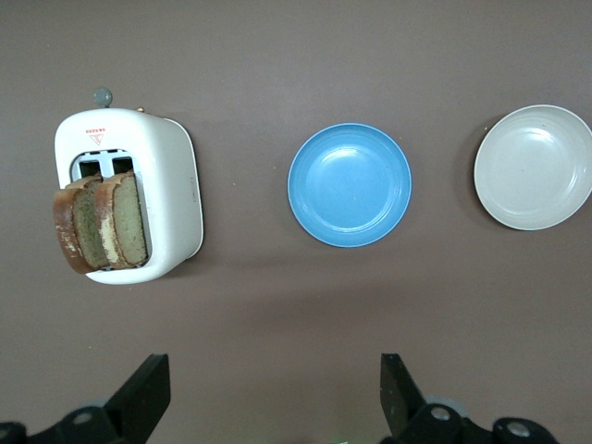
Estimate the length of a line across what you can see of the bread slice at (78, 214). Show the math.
Actual size: about 10.6 cm
Edges: (76, 181), (84, 273)
Size in the image = sqrt((84 - 76)^2 + (273 - 181)^2) = 92 px
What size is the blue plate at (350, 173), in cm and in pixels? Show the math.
Actual size: about 19.9 cm
Edges: (349, 123), (349, 246)
Size in the image = 246 - 123 = 123 px
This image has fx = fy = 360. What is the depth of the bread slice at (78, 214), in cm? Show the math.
Depth = focal length * actual size / size in the image = 360 * 10.6 / 92 = 41.5 cm
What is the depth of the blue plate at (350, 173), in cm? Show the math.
Depth = focal length * actual size / size in the image = 360 * 19.9 / 123 = 58.2 cm
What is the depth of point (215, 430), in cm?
67.9
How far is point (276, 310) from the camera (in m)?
0.638
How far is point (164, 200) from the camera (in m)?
0.454
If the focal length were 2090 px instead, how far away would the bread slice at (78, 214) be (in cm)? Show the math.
Depth = focal length * actual size / size in the image = 2090 * 10.6 / 92 = 240.8 cm
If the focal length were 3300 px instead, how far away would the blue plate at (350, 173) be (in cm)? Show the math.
Depth = focal length * actual size / size in the image = 3300 * 19.9 / 123 = 533.9 cm
